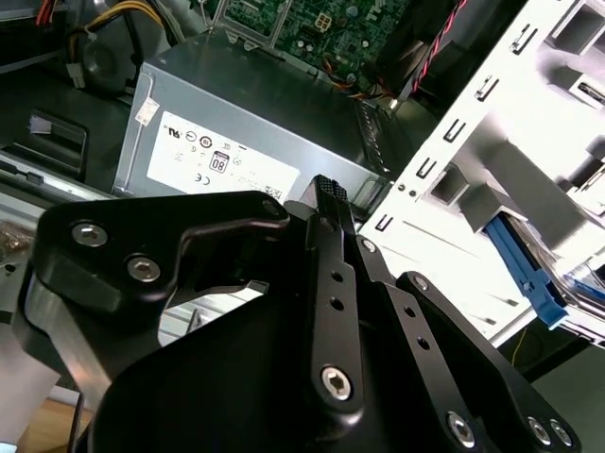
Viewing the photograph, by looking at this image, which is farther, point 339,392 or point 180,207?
point 180,207

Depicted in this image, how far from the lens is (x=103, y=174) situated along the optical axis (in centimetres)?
24.2

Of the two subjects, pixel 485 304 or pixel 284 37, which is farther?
pixel 485 304

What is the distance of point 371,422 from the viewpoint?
68mm

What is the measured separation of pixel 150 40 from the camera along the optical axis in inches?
12.26

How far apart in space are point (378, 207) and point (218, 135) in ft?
0.307

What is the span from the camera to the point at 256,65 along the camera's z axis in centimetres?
26.4

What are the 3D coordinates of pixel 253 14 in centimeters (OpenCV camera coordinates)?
(-3.7, -16.2, 28.7)

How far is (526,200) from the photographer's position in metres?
0.292

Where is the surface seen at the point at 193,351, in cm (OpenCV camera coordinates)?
(-1.9, 2.3, 6.7)

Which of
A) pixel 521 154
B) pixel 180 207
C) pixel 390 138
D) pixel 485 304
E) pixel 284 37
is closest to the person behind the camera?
pixel 180 207

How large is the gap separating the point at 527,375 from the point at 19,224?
85.31 inches

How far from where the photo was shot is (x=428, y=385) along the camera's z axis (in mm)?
71

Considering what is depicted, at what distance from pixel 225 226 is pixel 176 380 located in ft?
0.145

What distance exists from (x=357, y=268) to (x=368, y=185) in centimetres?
10.4

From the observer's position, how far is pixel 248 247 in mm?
108

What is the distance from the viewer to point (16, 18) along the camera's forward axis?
9.76 inches

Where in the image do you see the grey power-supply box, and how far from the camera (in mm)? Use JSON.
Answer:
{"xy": [236, 142], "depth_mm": 200}
